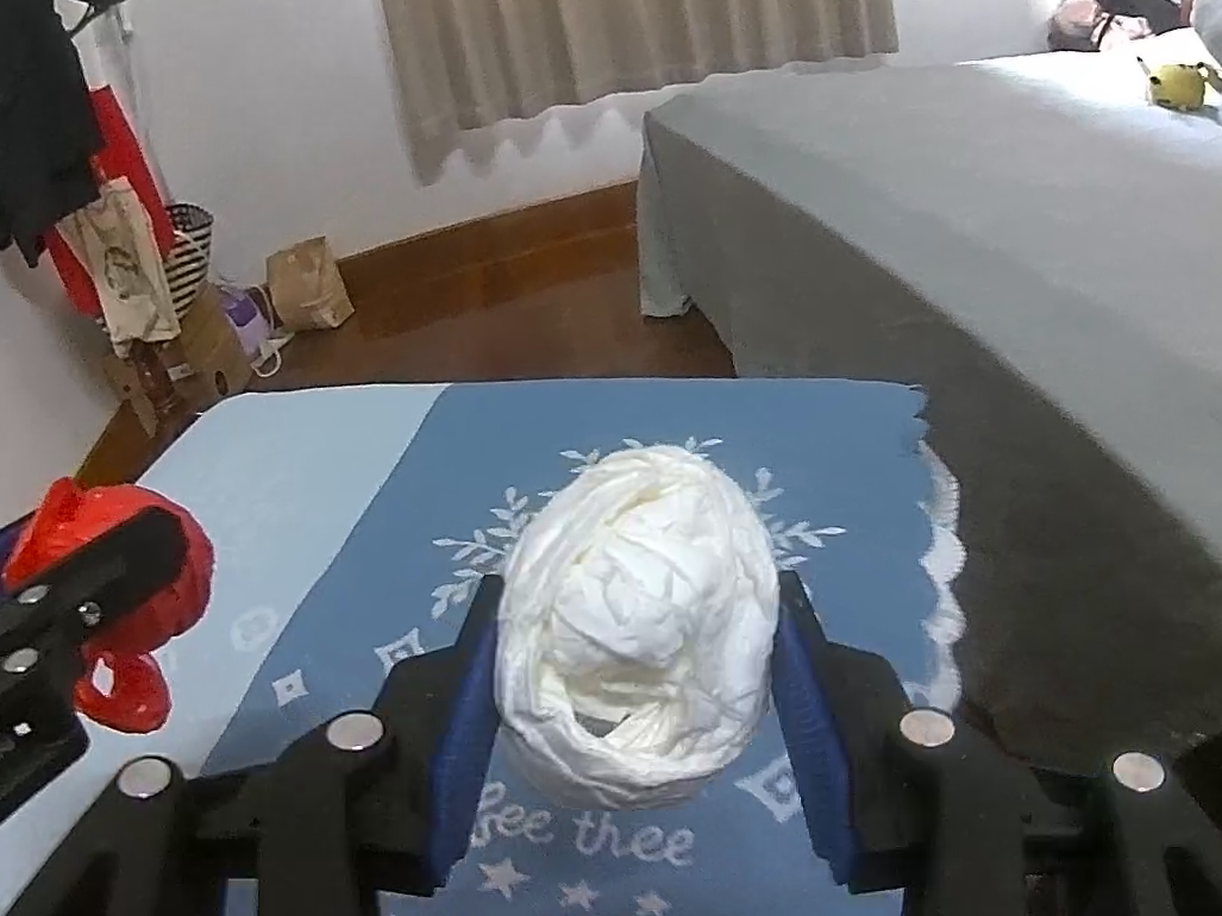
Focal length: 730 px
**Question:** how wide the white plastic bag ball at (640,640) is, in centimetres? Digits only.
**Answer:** 4.1

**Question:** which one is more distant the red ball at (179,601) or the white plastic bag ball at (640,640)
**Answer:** red ball

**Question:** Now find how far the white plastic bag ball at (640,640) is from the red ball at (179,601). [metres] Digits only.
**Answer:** 0.126

